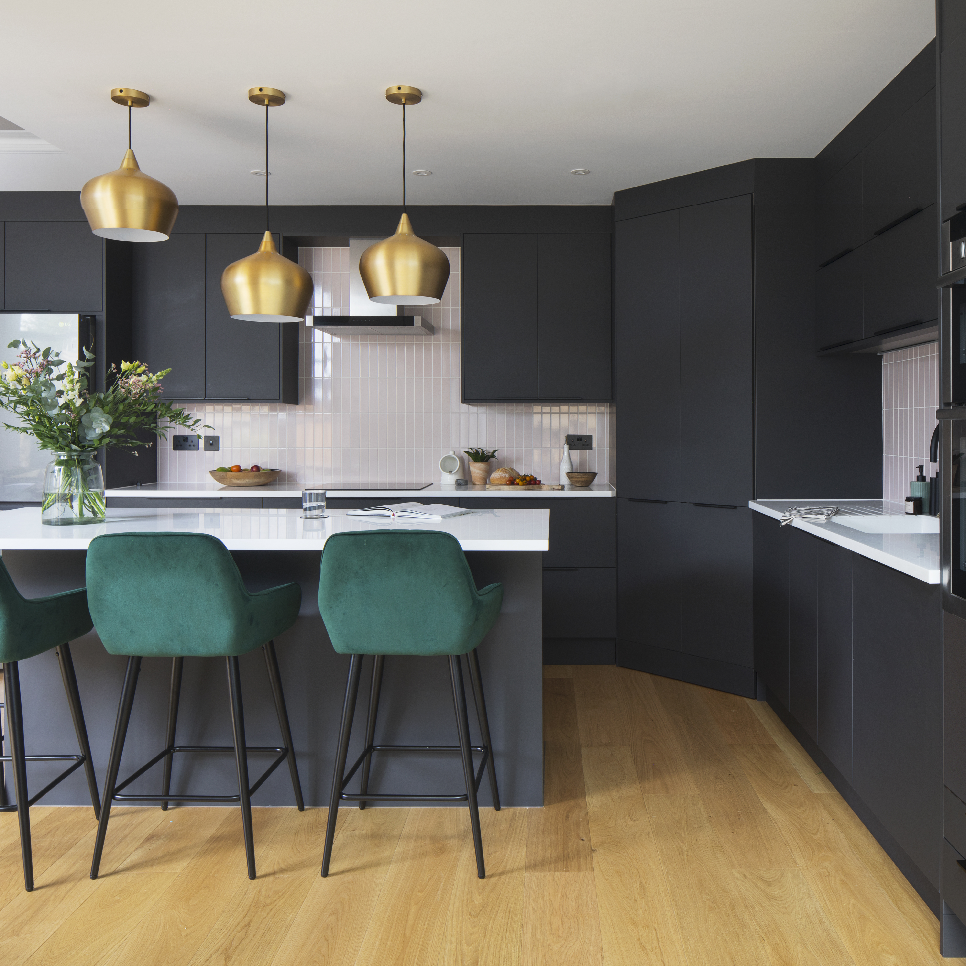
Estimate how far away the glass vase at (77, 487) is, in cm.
266.8
